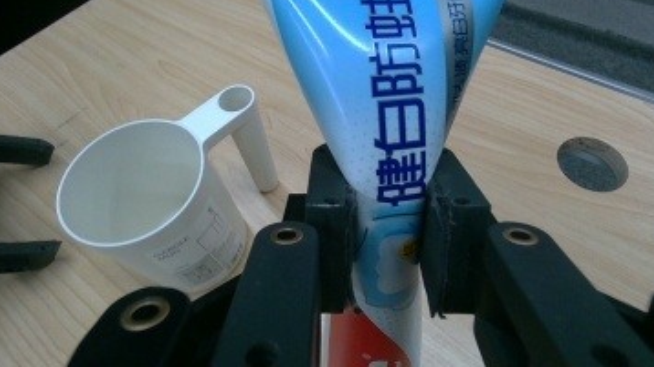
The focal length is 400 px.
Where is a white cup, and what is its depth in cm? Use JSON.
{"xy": [145, 198], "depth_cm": 25.4}
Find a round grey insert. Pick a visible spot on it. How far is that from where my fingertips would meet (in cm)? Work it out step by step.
Where the fingertips would meet: at (376, 170), depth ≈ 11.2 cm
Round grey insert: at (592, 165), depth ≈ 30.1 cm
Ahead = object depth − fingertip depth = 30.1 − 11.2 = 18.9 cm
Right of the fingertips ≈ 18.1 cm
Down from the fingertips ≈ 0.7 cm
Distance = √(ahead² + right² + down²) = √(18.9² + 18.1² + 0.7²) = 26.2 cm
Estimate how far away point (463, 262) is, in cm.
7.7
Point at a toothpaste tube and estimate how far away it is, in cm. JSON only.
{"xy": [388, 112], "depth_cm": 7.9}
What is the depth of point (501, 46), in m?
1.26
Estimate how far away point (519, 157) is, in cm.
30.7
